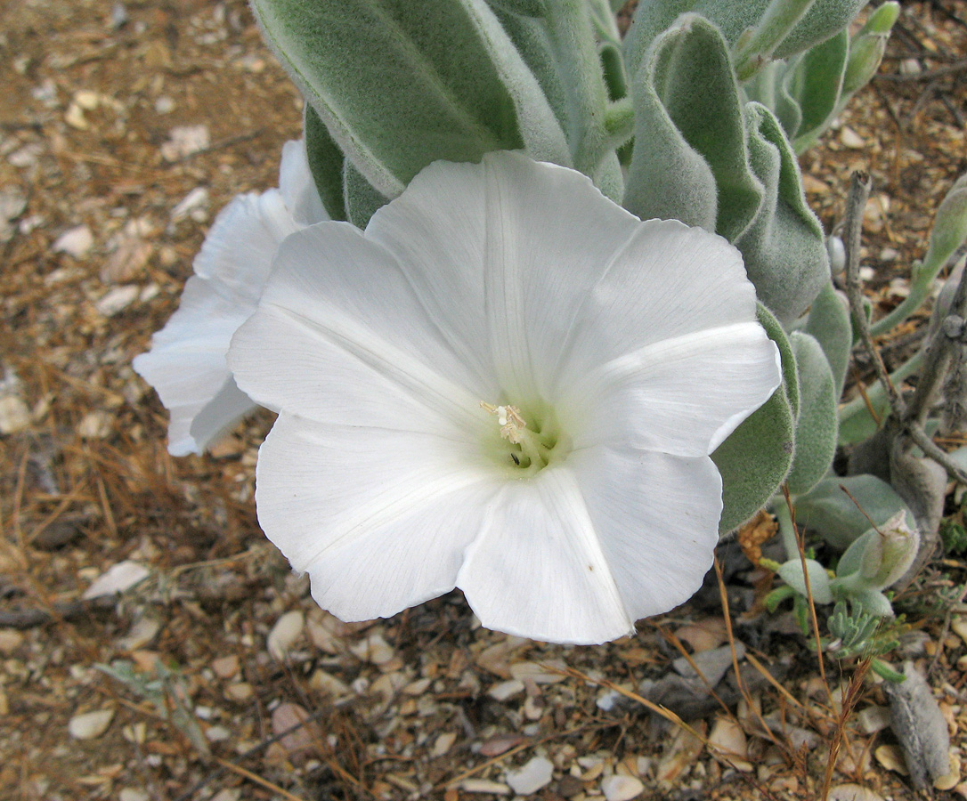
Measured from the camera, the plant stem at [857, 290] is 20.8 centimeters away.
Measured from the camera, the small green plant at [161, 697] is 23.0 centimeters away.
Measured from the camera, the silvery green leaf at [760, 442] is 17.1 centimeters away.
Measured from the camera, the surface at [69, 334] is 33.1 centimeters away.
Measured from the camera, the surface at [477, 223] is 16.5 centimeters away.
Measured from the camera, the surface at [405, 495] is 16.3 centimeters away.
